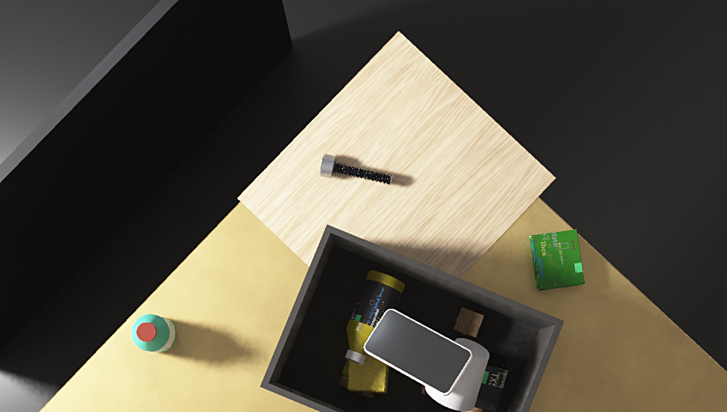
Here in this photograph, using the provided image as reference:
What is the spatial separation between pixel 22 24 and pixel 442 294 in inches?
55.83

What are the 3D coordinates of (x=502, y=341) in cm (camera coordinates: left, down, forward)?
(-22.5, 21.8, 253.5)

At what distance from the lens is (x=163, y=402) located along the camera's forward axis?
2.530m

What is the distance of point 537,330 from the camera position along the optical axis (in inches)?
99.86

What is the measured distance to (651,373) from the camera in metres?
2.532

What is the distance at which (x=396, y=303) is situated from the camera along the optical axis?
2415 millimetres

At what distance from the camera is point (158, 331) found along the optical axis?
242.4cm

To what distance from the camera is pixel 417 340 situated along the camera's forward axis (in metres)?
2.345

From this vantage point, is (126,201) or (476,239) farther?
(126,201)

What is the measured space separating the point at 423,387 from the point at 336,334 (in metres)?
0.199

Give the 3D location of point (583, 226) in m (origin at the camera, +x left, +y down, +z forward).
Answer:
(-0.483, 0.044, 3.449)

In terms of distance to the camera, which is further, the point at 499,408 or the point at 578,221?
the point at 578,221

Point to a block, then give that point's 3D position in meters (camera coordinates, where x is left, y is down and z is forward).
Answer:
(468,322), at (-0.167, 0.185, 2.501)

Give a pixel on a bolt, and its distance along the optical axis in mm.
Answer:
[333,167], 2541 mm

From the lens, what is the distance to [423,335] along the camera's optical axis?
2.346m

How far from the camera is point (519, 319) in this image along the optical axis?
8.265ft

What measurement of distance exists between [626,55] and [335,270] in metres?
1.215

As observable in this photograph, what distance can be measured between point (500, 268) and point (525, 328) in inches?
4.14
